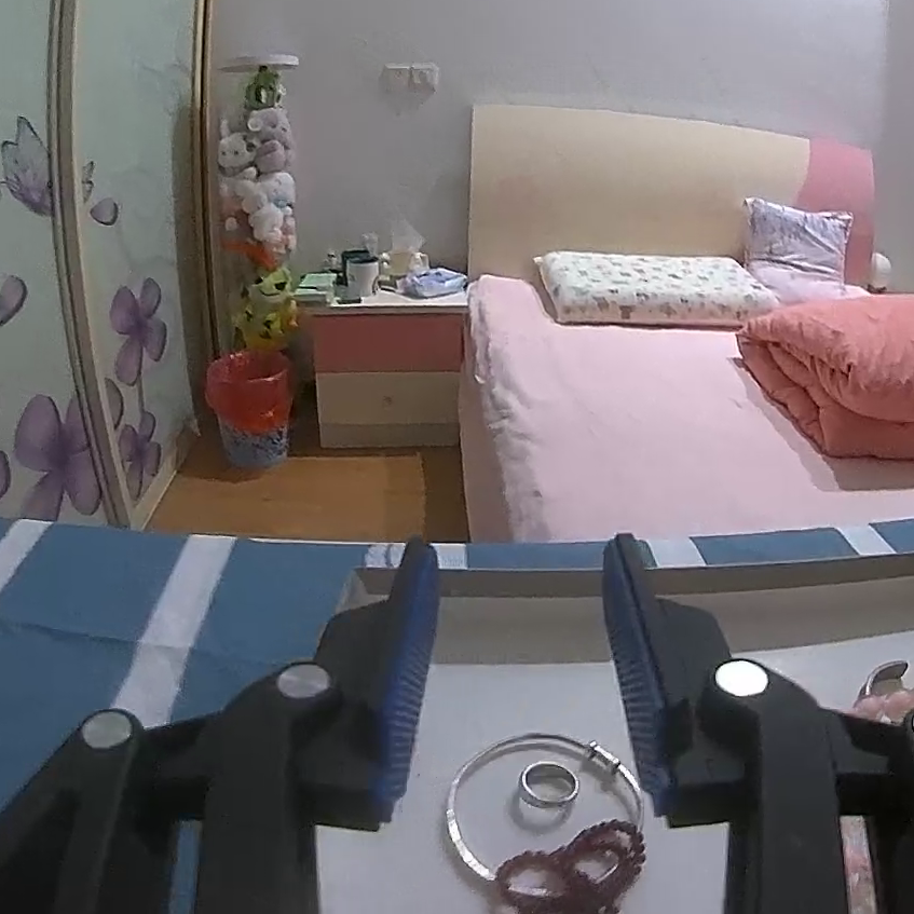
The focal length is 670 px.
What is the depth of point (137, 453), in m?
1.511
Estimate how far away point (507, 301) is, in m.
1.875
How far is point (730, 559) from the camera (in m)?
0.355
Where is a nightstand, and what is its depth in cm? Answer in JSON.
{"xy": [389, 355], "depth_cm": 187.6}
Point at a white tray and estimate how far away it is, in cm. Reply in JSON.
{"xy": [520, 671], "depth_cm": 26.8}
